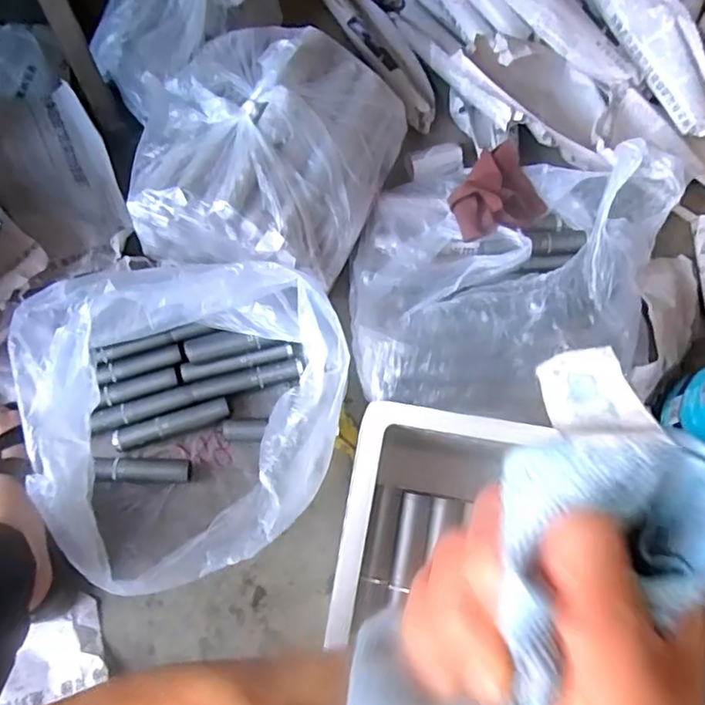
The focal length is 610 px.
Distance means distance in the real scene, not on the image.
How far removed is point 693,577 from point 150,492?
0.622 metres

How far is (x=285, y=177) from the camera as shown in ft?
2.255

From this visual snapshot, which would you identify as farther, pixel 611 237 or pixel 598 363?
pixel 611 237

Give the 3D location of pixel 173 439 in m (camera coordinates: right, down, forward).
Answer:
(-0.203, 0.098, 0.694)

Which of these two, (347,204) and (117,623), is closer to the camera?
(117,623)

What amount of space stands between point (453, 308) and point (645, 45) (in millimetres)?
436

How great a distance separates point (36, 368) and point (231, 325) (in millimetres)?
204

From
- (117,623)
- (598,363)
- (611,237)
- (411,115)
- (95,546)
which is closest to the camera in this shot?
(598,363)

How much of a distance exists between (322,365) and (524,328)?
0.224m

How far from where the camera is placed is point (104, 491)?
674 mm

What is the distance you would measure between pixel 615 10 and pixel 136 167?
63.7cm

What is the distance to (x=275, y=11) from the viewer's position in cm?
88.2

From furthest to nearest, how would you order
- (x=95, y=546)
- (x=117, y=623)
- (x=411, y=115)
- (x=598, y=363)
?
(x=411, y=115)
(x=117, y=623)
(x=95, y=546)
(x=598, y=363)

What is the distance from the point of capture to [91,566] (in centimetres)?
56.3

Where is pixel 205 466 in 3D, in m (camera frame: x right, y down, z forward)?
(-0.167, 0.129, 0.695)

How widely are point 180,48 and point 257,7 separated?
0.161 metres

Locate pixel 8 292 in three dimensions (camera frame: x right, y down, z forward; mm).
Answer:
(-389, -68, 692)

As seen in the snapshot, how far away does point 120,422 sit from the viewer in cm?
68.4

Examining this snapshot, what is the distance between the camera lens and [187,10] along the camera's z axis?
74.4 centimetres

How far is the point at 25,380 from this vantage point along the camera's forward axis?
24.78 inches

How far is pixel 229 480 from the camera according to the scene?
0.689m

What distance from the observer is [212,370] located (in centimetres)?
71.3

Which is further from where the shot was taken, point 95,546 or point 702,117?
point 702,117
